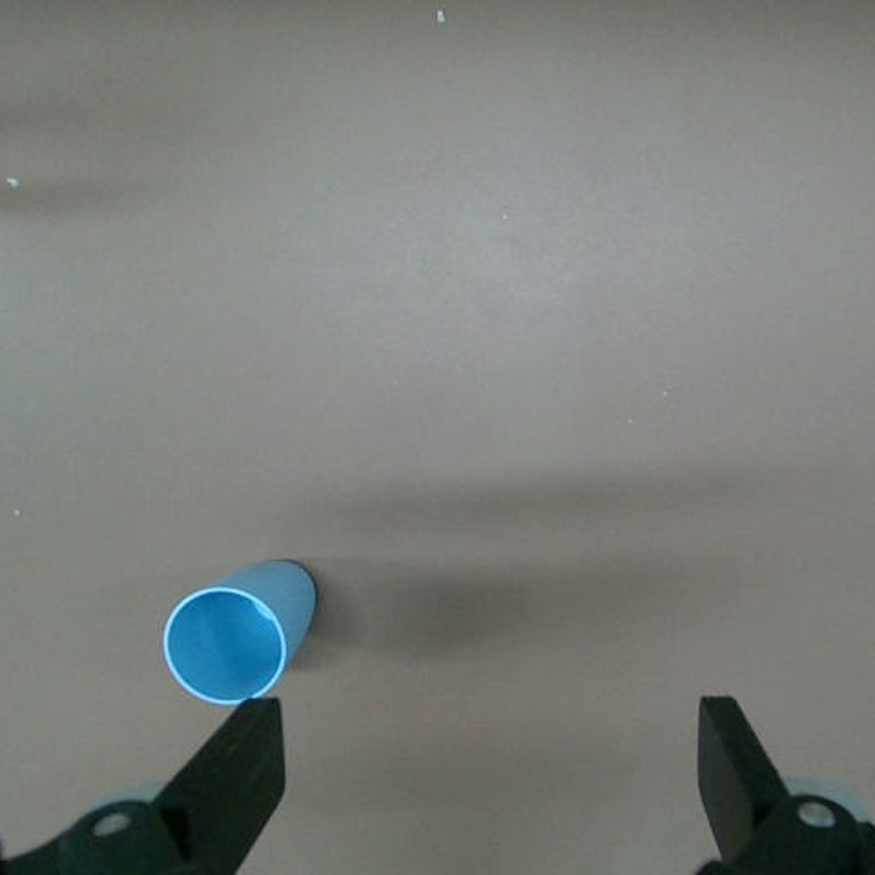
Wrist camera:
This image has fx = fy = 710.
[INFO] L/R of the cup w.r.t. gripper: left
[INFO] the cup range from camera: 51.7 cm
